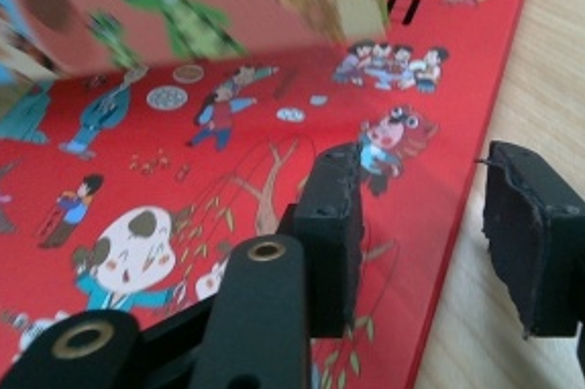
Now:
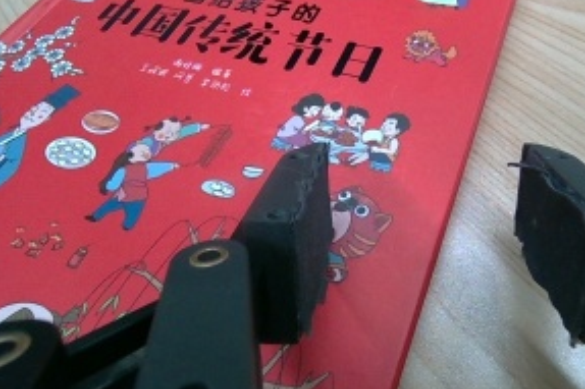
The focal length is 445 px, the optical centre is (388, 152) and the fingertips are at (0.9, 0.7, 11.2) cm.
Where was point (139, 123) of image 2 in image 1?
[220, 71]
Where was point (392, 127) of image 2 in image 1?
[433, 57]
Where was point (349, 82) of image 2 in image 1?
[394, 26]
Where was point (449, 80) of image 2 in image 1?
[481, 19]
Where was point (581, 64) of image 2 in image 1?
out of view
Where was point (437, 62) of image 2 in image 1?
[469, 4]
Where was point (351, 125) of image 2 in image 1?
[398, 58]
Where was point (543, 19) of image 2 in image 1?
out of view
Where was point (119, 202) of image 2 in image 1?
[211, 131]
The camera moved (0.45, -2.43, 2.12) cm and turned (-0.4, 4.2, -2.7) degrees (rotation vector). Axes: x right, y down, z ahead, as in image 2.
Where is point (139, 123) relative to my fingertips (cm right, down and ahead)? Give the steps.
Same point in image 1: (220, 71)
Lens distortion: small
Without the rotation = (220, 71) rotated by (0.4, -4.2, 2.7) degrees = (186, 56)
Shift in y = 56 - 123 = -67 px
Pixels from centre = 56 - 152 = -96 px
Depth = (focal length * move down - pixels from centre * move ahead) / shift = (445 * (-2.43) - (-96) * 2.12) / (-67) = (-1081.35 - (-203.52)) / (-67) = -877.83 / (-67) = 13.1 cm
Right of the camera = (x - centre x) * depth / focal length = (139 - 388) * 13.1 / 445 = -7.3 cm
Down from the camera = (y - centre y) * depth / focal length = (123 - 152) * 13.1 / 445 = -0.9 cm
From the fingertips = (right, down, depth) - fingertips = (-7.3, -0.9, 13.1) - (0.9, 0.7, 11.2) = (-8.2, -1.6, 1.9) cm
Between the fingers? no
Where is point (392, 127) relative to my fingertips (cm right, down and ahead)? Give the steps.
Same point in image 1: (433, 57)
Lens distortion: small
Without the rotation = (433, 57) rotated by (0.4, -4.2, 2.7) degrees = (405, 56)
Shift in y = 56 - 127 = -71 px
Pixels from centre = 56 - 152 = -96 px
Depth = (focal length * move down - pixels from centre * move ahead) / shift = (445 * (-2.43) - (-96) * 2.12) / (-71) = (-1081.35 - (-203.52)) / (-71) = -877.83 / (-71) = 12.4 cm
Right of the camera = (x - centre x) * depth / focal length = (392 - 388) * 12.4 / 445 = 0.1 cm
Down from the camera = (y - centre y) * depth / focal length = (127 - 152) * 12.4 / 445 = -0.7 cm
From the fingertips = (right, down, depth) - fingertips = (0.1, -0.7, 12.4) - (0.9, 0.7, 11.2) = (-0.8, -1.4, 1.2) cm
Between the fingers? maybe
